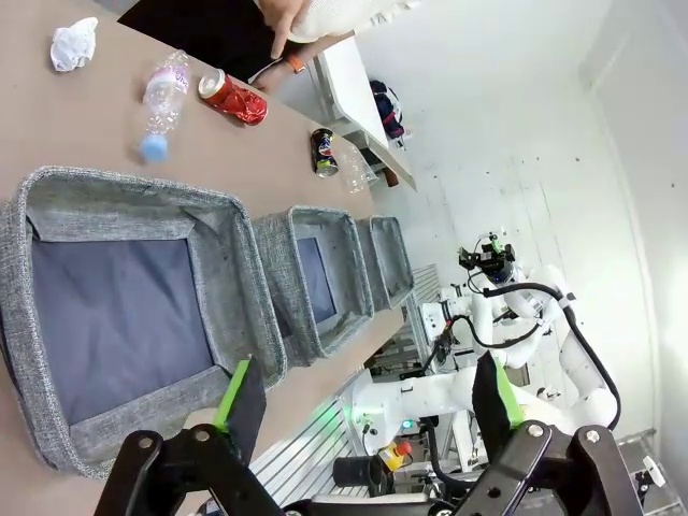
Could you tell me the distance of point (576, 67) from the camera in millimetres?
2841

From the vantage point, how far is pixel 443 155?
12.263 feet

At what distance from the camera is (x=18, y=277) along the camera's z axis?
7.21 inches

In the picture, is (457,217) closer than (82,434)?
No

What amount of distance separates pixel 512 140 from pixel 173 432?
3869mm

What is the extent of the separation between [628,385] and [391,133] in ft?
11.014

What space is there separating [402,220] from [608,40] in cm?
266.6

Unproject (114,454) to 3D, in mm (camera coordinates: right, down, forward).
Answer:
(-200, 163, 265)

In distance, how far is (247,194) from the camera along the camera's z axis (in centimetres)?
60.4

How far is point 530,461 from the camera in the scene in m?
0.080

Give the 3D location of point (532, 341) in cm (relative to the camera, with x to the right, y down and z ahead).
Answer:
(95.9, 39.4, 183.9)

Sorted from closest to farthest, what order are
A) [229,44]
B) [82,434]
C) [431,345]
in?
[82,434] < [229,44] < [431,345]

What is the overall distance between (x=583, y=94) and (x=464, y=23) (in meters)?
1.692

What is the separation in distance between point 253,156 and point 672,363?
382.4cm

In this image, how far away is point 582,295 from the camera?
327.9 cm

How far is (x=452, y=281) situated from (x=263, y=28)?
3.382m

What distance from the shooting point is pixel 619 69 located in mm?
2342

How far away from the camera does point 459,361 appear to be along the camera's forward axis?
257.2 centimetres

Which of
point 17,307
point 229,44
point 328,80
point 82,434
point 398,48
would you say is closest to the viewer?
point 17,307

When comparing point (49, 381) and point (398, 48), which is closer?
point (49, 381)

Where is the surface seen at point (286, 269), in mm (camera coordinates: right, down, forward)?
(-80, 5, 513)

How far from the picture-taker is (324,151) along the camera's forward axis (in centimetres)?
85.9

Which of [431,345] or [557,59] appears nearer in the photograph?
[431,345]
